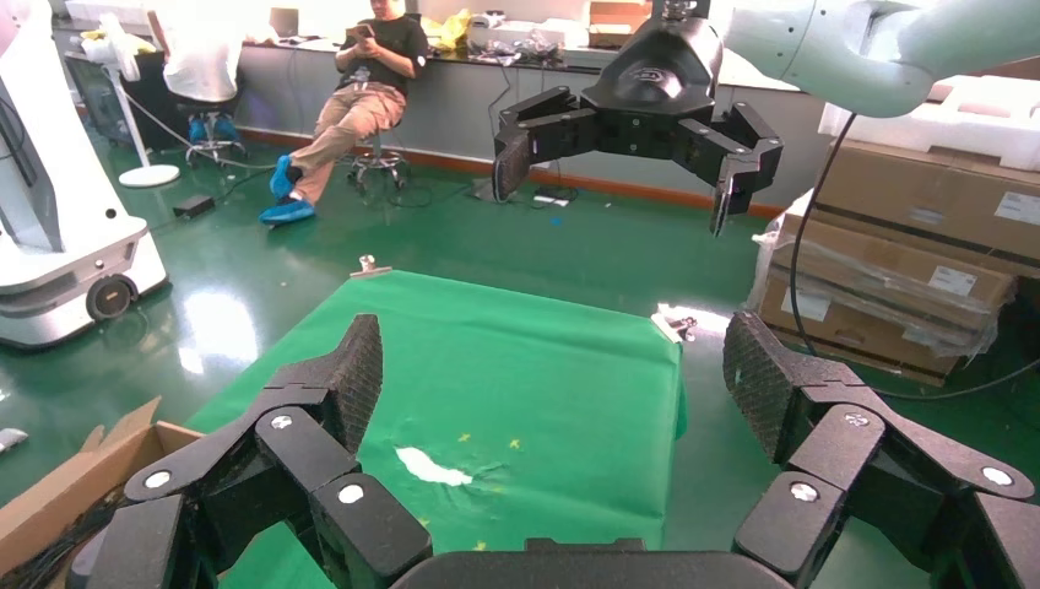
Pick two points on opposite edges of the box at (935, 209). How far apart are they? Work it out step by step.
Real size ≈ 28.2 cm
Edges: (924, 249), (951, 154)
Size in the image = sqrt((951 - 924)^2 + (249 - 154)^2) = 99 px
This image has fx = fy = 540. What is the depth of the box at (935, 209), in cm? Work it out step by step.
Depth = focal length * real size / size in the image = 540 * 28.2 / 99 = 153.8 cm
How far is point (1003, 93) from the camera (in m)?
1.771
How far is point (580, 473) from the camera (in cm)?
61.2
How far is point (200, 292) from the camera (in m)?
2.462
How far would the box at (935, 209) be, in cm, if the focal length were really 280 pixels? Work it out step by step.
Depth = focal length * real size / size in the image = 280 * 28.2 / 99 = 79.8 cm
